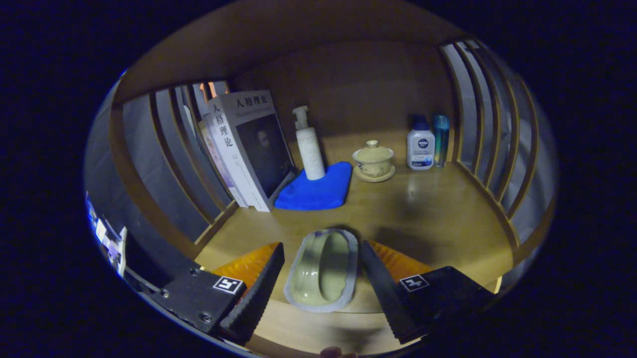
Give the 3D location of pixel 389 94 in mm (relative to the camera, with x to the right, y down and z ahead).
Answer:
(138, -206, 265)

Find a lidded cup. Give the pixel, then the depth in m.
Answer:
(373, 158), 0.289 m

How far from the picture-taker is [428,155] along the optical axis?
11.36 inches

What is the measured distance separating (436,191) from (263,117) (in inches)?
14.98

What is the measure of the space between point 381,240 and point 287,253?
0.132 meters

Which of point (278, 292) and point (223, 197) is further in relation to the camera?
point (223, 197)

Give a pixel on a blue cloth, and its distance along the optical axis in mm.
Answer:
(314,192), 294 mm

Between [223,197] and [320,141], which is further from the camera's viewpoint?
[320,141]

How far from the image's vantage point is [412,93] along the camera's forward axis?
24.7 cm

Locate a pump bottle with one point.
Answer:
(309, 149)

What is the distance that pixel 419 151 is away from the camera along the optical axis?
29.1 centimetres

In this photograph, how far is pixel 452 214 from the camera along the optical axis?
186 mm

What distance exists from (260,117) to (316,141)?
133 millimetres

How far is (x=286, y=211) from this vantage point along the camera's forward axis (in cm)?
29.5

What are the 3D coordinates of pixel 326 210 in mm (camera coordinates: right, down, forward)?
(6, 58, 276)

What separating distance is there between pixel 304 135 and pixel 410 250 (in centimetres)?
29.6

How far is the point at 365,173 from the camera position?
31.6cm

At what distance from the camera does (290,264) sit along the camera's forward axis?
18.4 cm

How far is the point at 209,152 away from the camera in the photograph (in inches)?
10.20

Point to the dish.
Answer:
(323,271)

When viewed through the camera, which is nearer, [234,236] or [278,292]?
[278,292]
